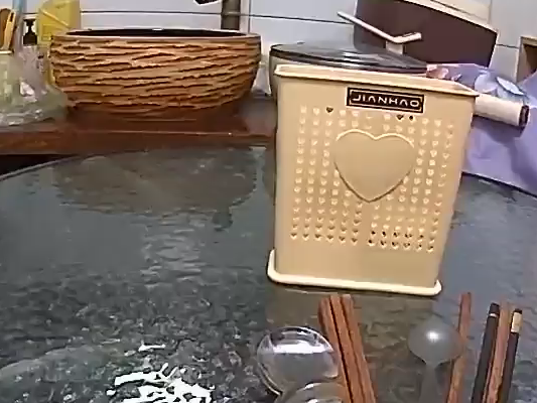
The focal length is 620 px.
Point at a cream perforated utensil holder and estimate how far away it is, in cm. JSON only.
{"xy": [367, 190], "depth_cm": 42.3}
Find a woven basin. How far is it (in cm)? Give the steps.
Position in the image: (155, 70)
Opposite edges: (153, 29), (153, 115)
Size in pixels = 115 − 29 = 86 px
Actual size ≈ 14.1 cm
Depth = focal length × actual size ÷ size in pixels = 620 × 14.1 ÷ 86 = 101.7 cm
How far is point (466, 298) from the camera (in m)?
0.435
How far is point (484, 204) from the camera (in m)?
0.685
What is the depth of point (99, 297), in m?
0.438
